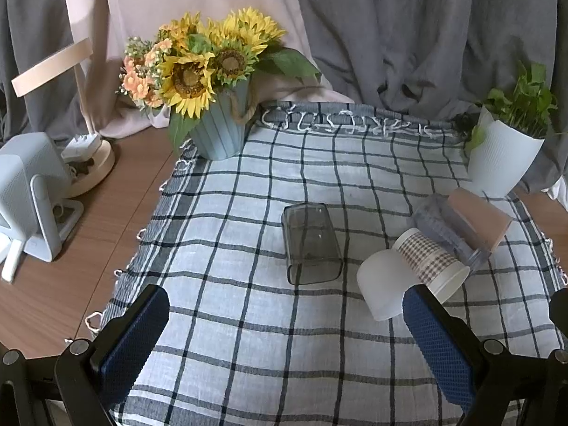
(1) Considering the location of the smoky grey square cup at pixel [311, 243], what displacement along the camera's left/right, up/down and forward/back would the white cup at pixel [383, 283] need to reach it? I need it in cm.
Solution: left by 6.6, up by 2.8 and forward by 11.2
(2) Compared with the lamp, is the plaid paper cup at pixel [432, 264] on the right or the left in the picture?
Solution: right
(3) To get the smoky grey square cup at pixel [311, 243] over to the pink cup at pixel [481, 215], would it have to go right or left in the image?
Solution: right
(4) Taking the plaid paper cup at pixel [432, 264] as the reference, is the lamp closer or farther from the camera's point of view?
Solution: farther
(5) left or right: which way does the smoky grey square cup at pixel [311, 243] go to reach the white potted plant?
Solution: right
